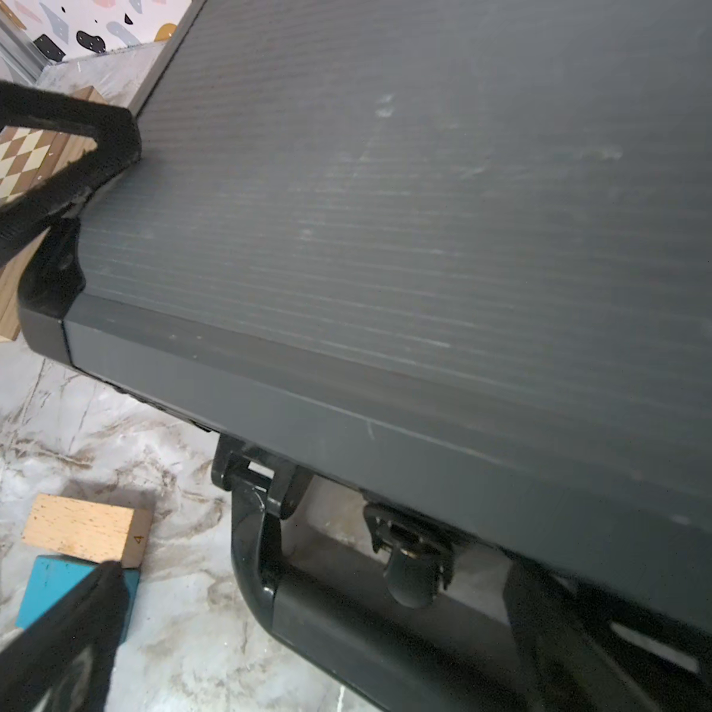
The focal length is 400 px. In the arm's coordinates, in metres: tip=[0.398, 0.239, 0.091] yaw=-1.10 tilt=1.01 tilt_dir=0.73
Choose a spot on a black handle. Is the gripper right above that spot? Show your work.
Black handle: at (343, 615)
Spot straight below the gripper: (377, 583)
Gap right in the picture: about -0.015 m
Gap up in the picture: about -0.009 m
Picture right, in the arm's axes = (cos(yaw), sin(yaw)) = (cos(-1.10), sin(-1.10)) = (0.454, -0.891)
Picture up, in the arm's axes = (-sin(yaw), cos(yaw)) = (0.891, 0.454)
Move = gap right * picture right + gap up * picture up = -0.015 * (0.454, -0.891) + (-0.009) * (0.891, 0.454) = (-0.015, 0.009) m
Goal = tip + move = (0.398, 0.239) + (-0.015, 0.009) = (0.383, 0.248) m
Length of the move = sqrt((-0.015)^2 + 0.009^2) = 0.017 m
Lined up (within 0.02 m)? 0.017 < 0.02, so yes
